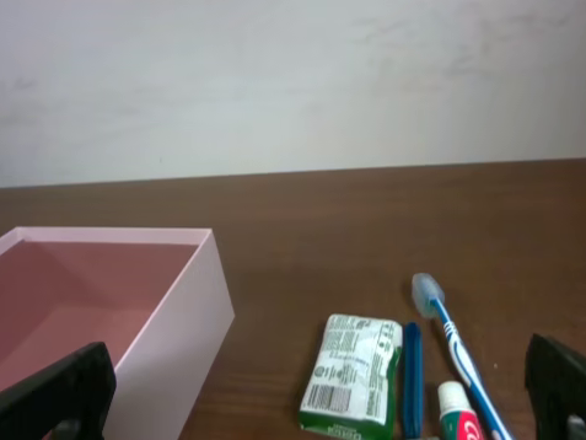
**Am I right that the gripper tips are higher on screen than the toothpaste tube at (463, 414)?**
yes

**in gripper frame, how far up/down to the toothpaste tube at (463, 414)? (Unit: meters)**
down 0.128 m

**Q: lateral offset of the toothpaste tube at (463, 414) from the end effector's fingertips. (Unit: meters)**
right 0.092 m

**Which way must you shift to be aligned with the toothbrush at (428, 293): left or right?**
right

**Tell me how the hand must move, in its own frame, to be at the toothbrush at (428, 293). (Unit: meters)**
right 0.100 m; down 0.120 m; forward 0.199 m

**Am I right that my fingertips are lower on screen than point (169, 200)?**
yes

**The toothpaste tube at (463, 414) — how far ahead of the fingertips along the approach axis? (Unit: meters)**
0.090 m

